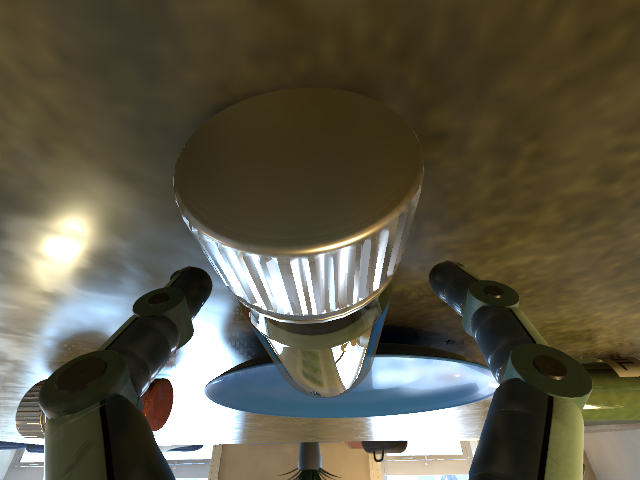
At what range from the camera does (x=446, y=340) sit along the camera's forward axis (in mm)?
190

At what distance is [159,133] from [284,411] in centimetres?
27.9

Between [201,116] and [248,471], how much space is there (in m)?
3.44

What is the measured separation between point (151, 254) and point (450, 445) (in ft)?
11.93

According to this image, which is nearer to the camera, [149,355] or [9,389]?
[149,355]

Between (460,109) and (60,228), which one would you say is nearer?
(460,109)

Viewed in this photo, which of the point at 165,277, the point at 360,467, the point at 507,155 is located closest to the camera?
the point at 507,155

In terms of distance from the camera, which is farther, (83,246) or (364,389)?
(364,389)

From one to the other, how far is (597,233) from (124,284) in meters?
0.17

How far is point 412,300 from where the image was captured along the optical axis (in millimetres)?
145

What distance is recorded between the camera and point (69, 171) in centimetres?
8.1

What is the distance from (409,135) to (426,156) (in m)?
0.03

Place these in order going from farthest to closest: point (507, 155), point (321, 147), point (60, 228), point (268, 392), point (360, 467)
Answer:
point (360, 467), point (268, 392), point (60, 228), point (507, 155), point (321, 147)

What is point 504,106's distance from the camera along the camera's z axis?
0.07 meters

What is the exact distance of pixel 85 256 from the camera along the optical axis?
113mm

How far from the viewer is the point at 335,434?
647 millimetres

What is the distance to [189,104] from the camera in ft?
0.22

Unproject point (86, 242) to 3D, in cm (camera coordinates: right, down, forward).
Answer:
(-7.8, 0.1, 10.6)

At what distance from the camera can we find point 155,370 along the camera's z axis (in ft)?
0.21

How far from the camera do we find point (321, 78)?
6.3 cm

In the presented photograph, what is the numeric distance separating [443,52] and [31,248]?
13.7 cm

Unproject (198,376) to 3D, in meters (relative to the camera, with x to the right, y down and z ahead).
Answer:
(-0.097, 0.109, 0.253)

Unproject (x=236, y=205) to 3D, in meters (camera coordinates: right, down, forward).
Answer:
(-0.012, -0.005, 0.045)
